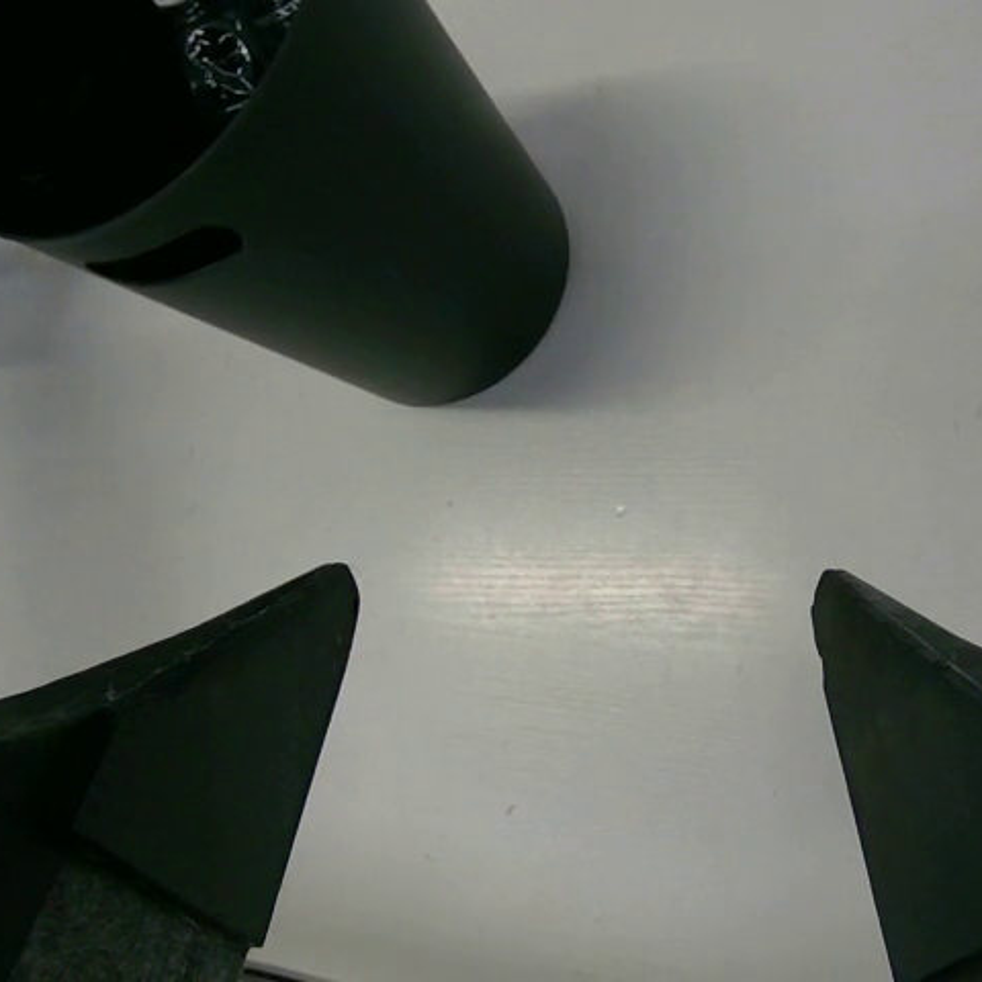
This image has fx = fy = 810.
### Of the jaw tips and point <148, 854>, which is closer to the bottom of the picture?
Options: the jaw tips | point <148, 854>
point <148, 854>

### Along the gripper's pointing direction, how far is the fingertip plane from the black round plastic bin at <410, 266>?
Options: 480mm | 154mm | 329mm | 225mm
225mm

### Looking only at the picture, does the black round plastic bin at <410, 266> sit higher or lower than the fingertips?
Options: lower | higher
higher

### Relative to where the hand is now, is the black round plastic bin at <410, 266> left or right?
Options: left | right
left

